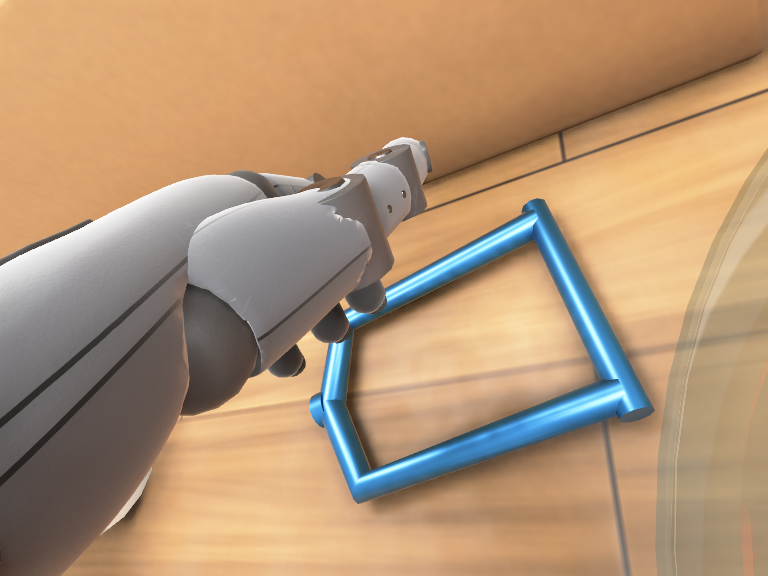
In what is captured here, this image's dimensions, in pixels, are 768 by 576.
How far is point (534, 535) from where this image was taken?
0.20 metres

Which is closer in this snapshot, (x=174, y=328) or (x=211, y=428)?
(x=174, y=328)

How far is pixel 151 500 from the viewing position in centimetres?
35.0

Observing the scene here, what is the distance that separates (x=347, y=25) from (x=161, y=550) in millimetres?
333

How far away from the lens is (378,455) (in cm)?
26.2

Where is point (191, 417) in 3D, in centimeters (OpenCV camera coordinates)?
(-14.2, 9.6, 36.7)

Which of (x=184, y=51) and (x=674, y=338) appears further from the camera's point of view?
(x=184, y=51)

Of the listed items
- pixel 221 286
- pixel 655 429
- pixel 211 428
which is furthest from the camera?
pixel 211 428

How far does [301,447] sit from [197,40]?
0.23m

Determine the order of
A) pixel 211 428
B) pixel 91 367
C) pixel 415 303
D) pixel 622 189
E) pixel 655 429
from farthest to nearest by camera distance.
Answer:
pixel 211 428
pixel 415 303
pixel 622 189
pixel 655 429
pixel 91 367

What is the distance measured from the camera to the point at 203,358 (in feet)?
0.27

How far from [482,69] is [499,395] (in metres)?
0.17

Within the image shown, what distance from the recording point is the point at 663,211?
235 mm

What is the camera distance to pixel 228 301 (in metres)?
0.09

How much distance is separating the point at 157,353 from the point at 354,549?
212 mm

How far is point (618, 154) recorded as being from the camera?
263mm

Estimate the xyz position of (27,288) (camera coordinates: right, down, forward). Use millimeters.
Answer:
(-47, 0, 65)

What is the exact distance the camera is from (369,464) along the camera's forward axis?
0.26 metres

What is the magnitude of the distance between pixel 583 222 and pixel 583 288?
1.89 inches

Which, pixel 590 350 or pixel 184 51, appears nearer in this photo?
pixel 590 350

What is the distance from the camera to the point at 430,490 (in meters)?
0.24

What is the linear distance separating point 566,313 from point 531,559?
0.11 m

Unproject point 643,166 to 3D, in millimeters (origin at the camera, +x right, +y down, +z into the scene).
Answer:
(132, -62, 252)
